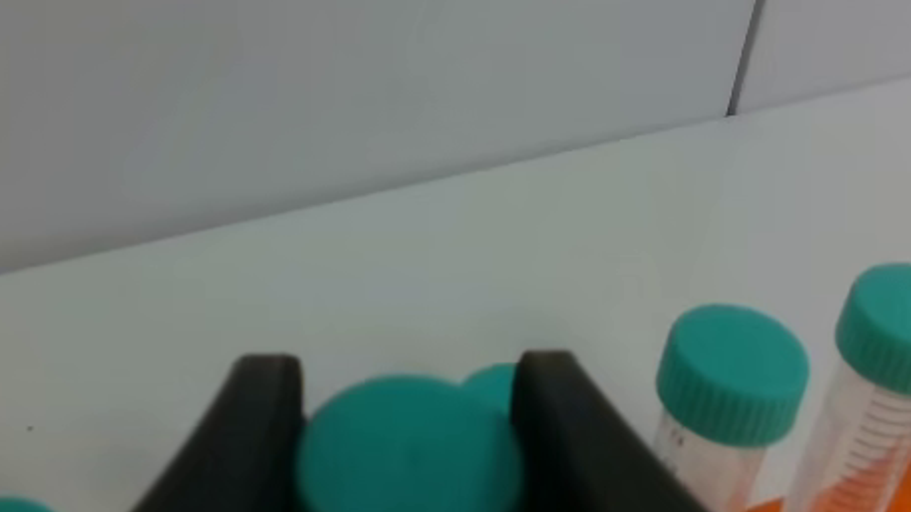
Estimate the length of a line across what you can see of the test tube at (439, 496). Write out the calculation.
True size ≈ 1.9 cm
Endpoints: (298, 496), (521, 496)
Apparent size = 521 − 298 = 223 px
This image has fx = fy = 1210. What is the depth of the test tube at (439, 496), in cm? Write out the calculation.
Depth = focal length × true size / apparent size = 1210 × 1.9 / 223 = 10.3 cm
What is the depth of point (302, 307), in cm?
36.2
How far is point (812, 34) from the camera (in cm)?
47.3
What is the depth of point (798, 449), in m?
0.328
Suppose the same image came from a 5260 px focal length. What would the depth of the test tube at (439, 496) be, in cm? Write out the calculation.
Depth = focal length × true size / apparent size = 5260 × 1.9 / 223 = 44.8 cm
